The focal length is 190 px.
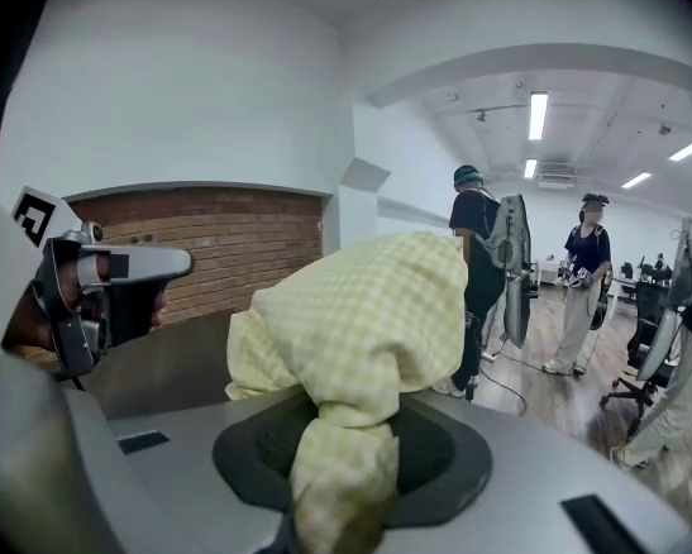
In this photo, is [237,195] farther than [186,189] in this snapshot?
Yes

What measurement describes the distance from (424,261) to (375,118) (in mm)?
1492

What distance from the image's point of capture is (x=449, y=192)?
2782 mm

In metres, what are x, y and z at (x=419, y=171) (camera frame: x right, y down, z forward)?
(0.850, -1.257, 2.021)

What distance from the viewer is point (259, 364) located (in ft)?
0.331

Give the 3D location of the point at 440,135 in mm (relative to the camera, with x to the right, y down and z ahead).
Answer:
(1453, -2241, 2445)

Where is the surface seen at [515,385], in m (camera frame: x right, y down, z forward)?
(1.307, 0.817, 1.025)

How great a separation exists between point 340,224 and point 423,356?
120.5 centimetres

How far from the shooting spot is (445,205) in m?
2.661

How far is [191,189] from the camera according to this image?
76.2cm

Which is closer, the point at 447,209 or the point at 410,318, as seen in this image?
the point at 410,318

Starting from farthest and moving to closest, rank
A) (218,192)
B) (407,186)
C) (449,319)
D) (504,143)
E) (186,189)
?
(504,143) → (407,186) → (218,192) → (186,189) → (449,319)

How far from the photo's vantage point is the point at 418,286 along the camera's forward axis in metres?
0.093

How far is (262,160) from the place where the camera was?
2.859 feet

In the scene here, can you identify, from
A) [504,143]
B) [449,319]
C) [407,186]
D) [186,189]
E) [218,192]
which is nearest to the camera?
[449,319]

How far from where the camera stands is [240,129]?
76.5 cm

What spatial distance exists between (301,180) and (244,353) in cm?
113.9

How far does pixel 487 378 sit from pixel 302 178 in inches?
76.39

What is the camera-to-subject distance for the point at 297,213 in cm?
120.4

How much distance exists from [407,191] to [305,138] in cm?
122.4

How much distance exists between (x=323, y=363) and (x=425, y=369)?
4.8cm

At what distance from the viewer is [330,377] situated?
73mm

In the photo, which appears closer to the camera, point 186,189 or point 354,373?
point 354,373
